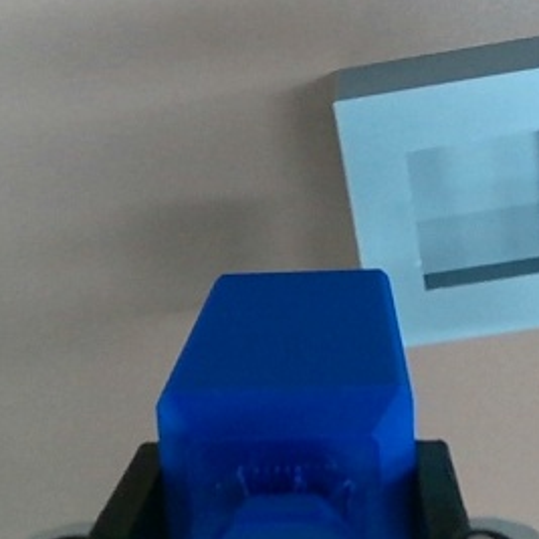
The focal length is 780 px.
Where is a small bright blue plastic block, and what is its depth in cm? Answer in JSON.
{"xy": [287, 414], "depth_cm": 14.4}
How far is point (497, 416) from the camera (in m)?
0.37
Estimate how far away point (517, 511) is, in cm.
38.7
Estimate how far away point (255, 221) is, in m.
0.34
